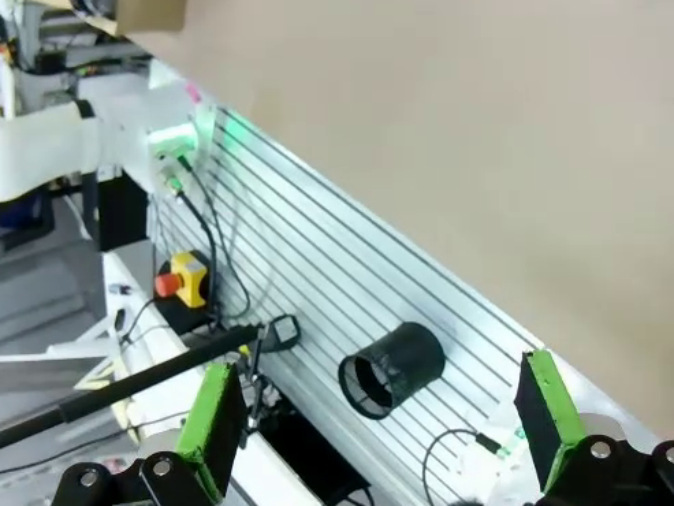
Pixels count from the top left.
[INFO] more remote of the point at (324, 250) and the point at (171, 296): The point at (171, 296).
[INFO] the point at (204, 73) vs the point at (671, 148) nearer: The point at (671, 148).
[INFO] farther target (the point at (626, 147), the point at (47, 244)): The point at (47, 244).
[INFO] the point at (226, 95) depth value: 49.3 cm.
